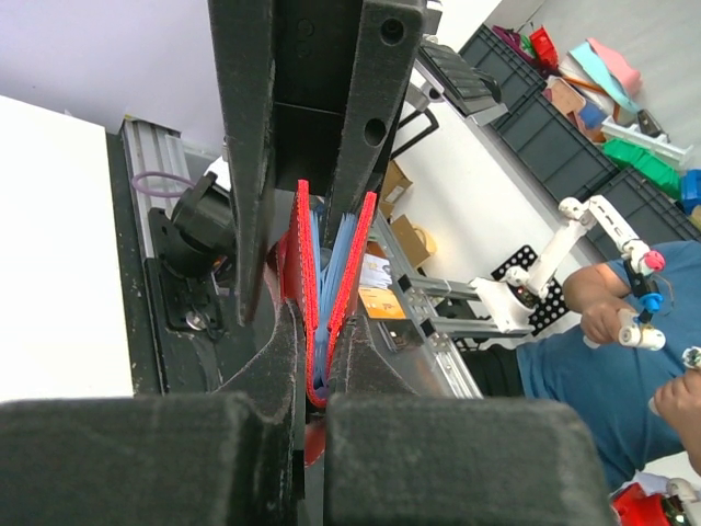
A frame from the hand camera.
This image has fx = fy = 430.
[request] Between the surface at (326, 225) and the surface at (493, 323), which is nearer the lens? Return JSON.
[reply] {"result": "surface at (326, 225)"}
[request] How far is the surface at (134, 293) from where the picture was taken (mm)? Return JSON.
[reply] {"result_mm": 513}
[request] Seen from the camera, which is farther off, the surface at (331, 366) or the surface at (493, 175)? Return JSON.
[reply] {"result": "surface at (493, 175)"}
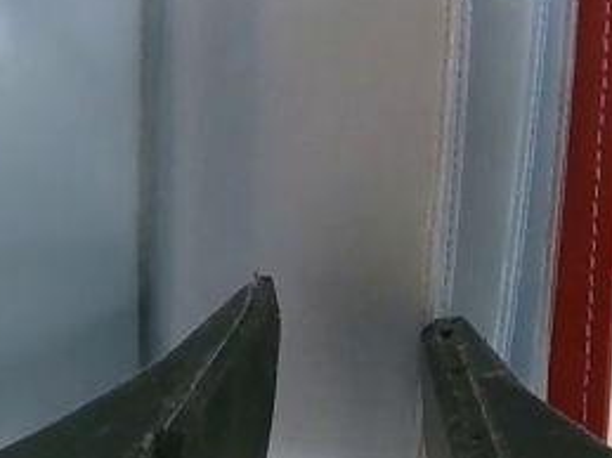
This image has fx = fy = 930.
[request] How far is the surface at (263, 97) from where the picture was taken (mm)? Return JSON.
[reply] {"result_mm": 156}
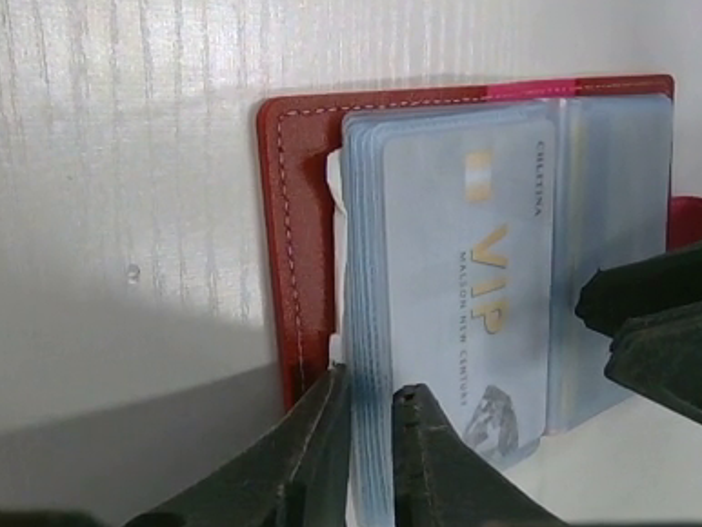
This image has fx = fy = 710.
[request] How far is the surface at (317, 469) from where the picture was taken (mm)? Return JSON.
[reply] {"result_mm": 97}
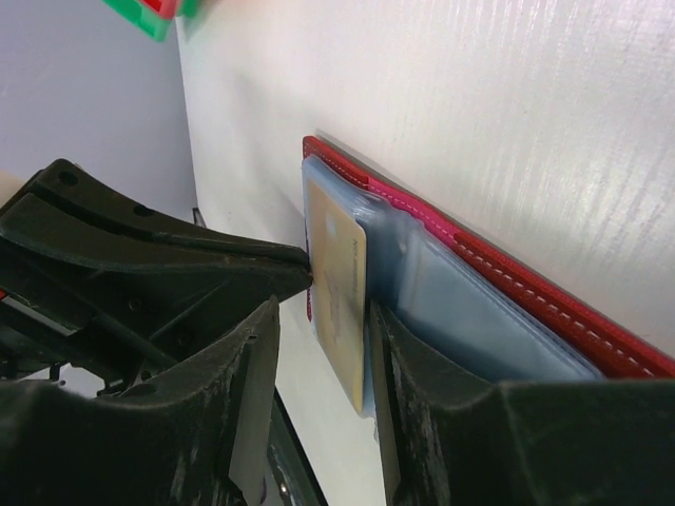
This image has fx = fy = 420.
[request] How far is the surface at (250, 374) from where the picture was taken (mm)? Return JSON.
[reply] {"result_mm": 99}
